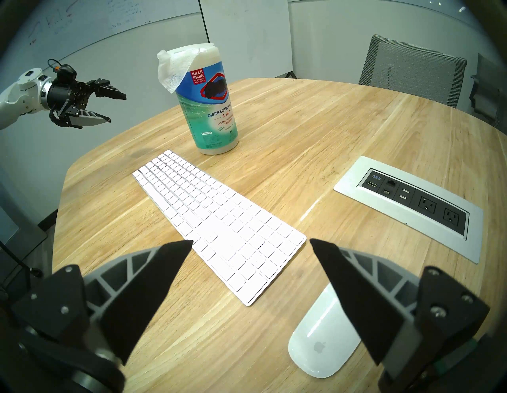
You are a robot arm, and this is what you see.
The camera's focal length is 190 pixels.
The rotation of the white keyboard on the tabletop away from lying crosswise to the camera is 44°.
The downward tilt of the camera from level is 45°.
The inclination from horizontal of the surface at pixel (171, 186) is 3°.
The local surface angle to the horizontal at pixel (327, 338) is 6°.
